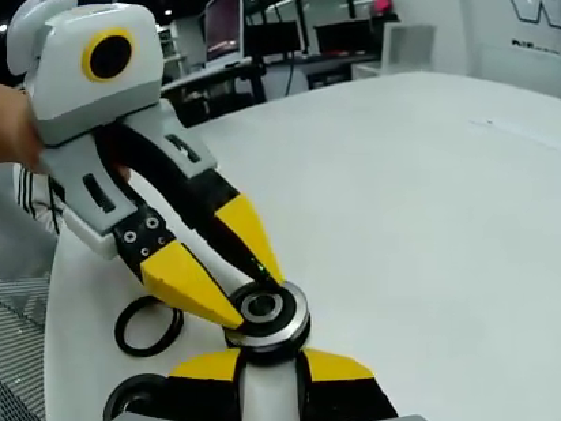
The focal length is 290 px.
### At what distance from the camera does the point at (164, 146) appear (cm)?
It's about 14.2 centimeters away.

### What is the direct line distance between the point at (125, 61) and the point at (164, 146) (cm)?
approx 5.1 centimeters

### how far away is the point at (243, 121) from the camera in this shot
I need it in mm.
Around 524 millimeters.

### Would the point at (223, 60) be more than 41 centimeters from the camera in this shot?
yes

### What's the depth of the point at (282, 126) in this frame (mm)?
Depth: 451 millimeters.

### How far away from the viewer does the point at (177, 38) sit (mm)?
3777 millimeters, roughly.

